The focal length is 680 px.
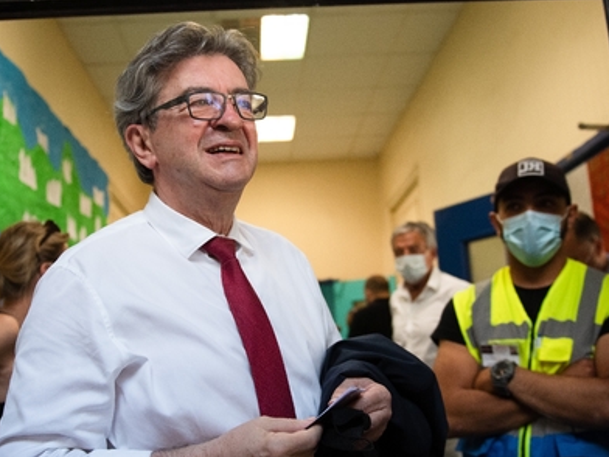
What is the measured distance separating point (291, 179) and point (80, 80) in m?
3.52

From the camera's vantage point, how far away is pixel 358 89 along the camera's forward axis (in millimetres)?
5046

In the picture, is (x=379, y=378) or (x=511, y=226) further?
(x=511, y=226)

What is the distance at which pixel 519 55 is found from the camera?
143 inches

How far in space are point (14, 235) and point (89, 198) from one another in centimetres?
181

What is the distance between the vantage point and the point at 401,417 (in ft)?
3.60

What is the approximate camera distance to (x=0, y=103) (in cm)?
262

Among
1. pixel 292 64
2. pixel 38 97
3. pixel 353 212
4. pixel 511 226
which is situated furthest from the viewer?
pixel 353 212

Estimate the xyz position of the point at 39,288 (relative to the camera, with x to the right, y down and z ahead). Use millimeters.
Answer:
(-411, 93, 1053)

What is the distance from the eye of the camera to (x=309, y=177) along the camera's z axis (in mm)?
6876

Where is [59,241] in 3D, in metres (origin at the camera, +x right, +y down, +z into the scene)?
(-0.78, 0.04, 2.15)

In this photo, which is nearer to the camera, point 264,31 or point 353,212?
point 264,31

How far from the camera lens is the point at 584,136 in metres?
3.11

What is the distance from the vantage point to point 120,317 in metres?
1.03

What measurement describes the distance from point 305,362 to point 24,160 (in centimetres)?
212

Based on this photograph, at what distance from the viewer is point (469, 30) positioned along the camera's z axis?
418cm

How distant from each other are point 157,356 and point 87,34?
2754 mm

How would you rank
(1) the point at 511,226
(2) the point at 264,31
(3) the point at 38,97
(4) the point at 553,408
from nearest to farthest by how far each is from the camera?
(4) the point at 553,408, (1) the point at 511,226, (3) the point at 38,97, (2) the point at 264,31

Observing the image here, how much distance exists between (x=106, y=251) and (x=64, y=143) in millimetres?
2566

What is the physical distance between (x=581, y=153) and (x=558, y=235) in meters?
1.36

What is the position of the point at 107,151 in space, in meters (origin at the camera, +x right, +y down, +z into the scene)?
(-1.25, -0.49, 4.33)

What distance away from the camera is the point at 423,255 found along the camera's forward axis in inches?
122
